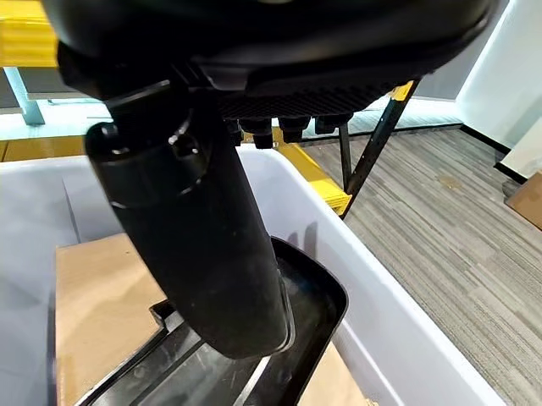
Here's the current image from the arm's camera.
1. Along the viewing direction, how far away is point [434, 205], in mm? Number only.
1342
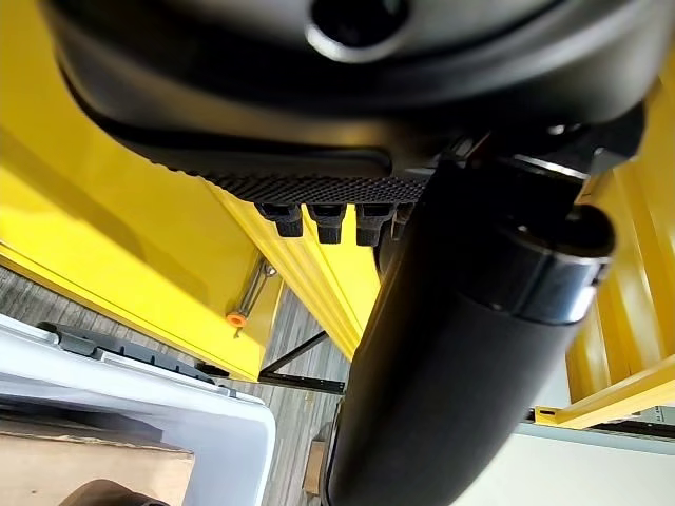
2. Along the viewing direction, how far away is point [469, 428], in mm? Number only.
68
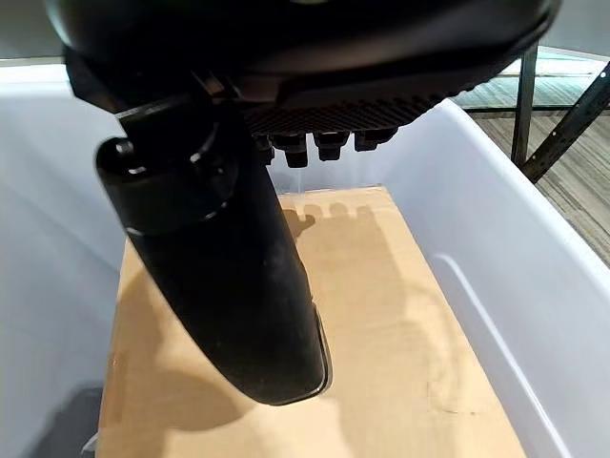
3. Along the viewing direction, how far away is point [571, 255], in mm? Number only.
168
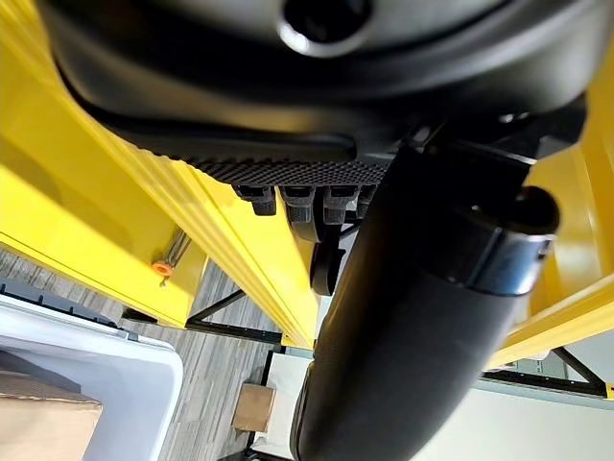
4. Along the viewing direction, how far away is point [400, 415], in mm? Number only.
71
